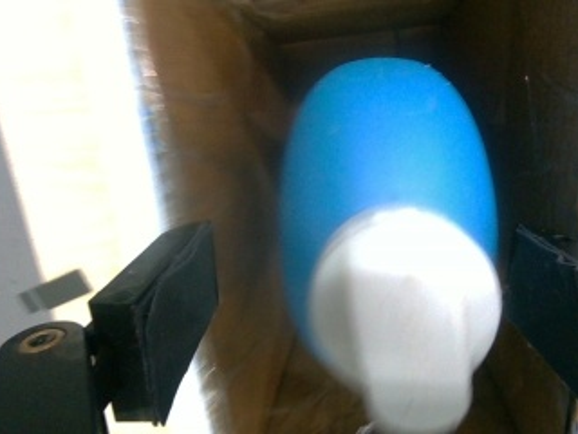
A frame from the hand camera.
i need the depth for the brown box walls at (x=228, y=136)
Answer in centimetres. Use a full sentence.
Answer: The brown box walls at (x=228, y=136) has a depth from the camera of 13.2 cm.
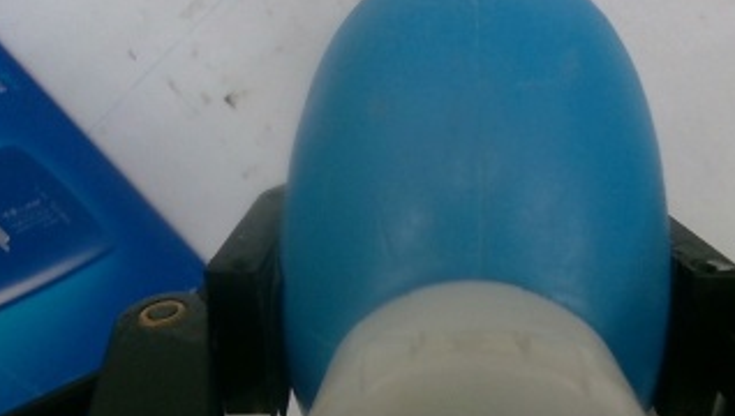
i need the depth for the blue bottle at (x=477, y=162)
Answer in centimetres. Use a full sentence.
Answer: The blue bottle at (x=477, y=162) has a depth from the camera of 7.2 cm.
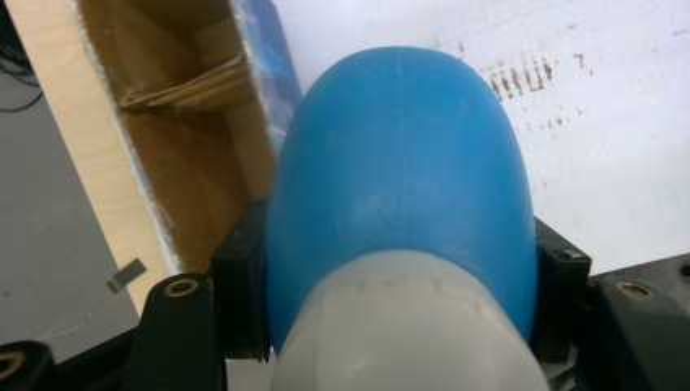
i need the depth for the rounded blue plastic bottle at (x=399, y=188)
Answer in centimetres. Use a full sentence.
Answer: The rounded blue plastic bottle at (x=399, y=188) has a depth from the camera of 7.2 cm.
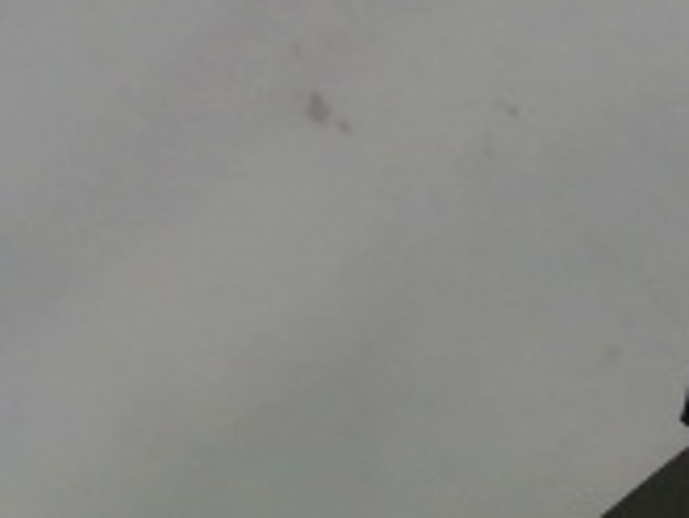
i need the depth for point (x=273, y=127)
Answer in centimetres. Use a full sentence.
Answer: Point (x=273, y=127) has a depth from the camera of 29.0 cm.
